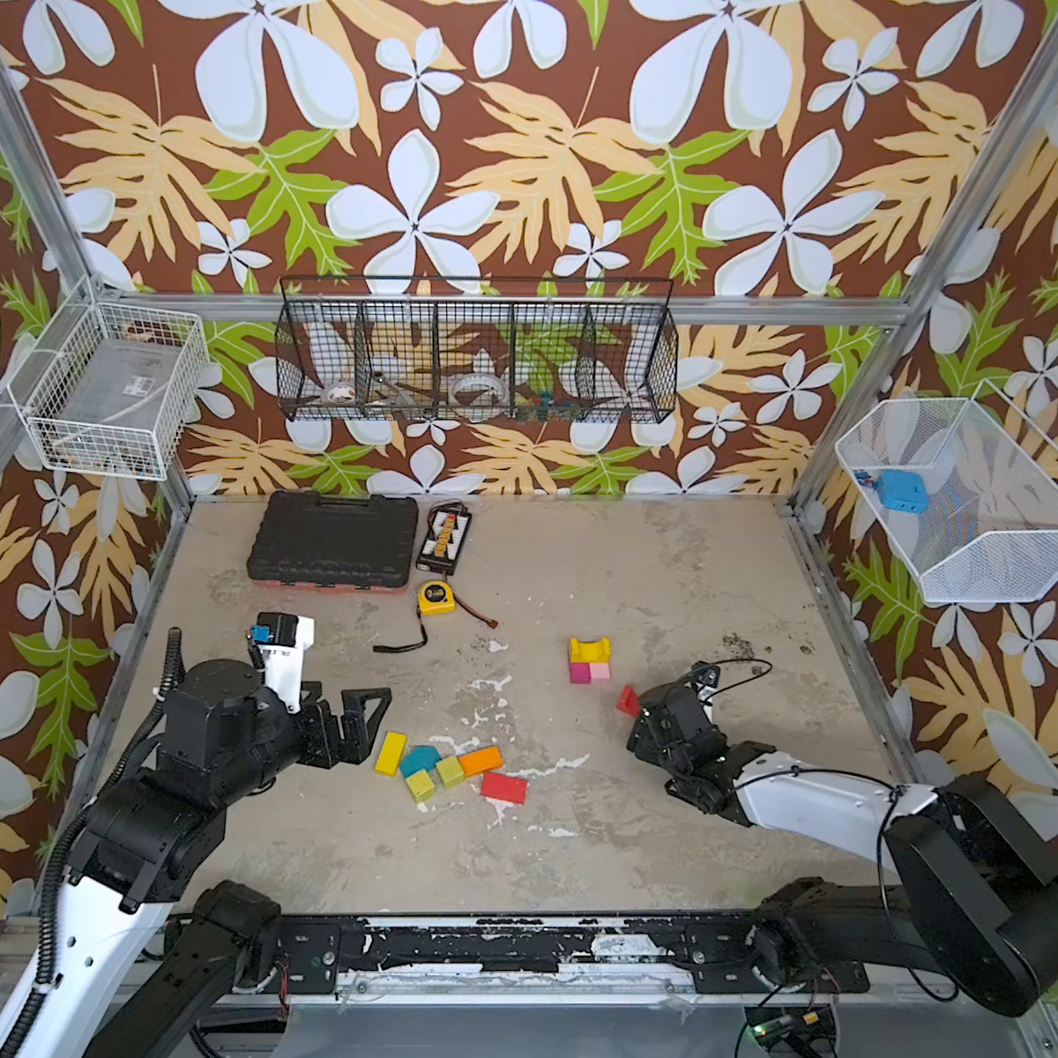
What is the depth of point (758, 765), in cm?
63.8
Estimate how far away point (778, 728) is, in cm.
94.7
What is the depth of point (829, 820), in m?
0.54
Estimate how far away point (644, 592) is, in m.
1.09
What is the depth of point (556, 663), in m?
1.01
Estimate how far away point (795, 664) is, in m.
1.01
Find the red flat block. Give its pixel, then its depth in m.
(493, 786), 0.888 m
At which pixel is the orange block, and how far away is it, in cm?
(489, 758), 90.6 cm
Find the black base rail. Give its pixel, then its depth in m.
(695, 955), 0.753 m
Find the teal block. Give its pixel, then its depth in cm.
(420, 757), 88.2 cm
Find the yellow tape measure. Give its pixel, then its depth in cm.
(438, 598), 105.5 cm
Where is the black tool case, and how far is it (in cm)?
(328, 549), 110.1 cm
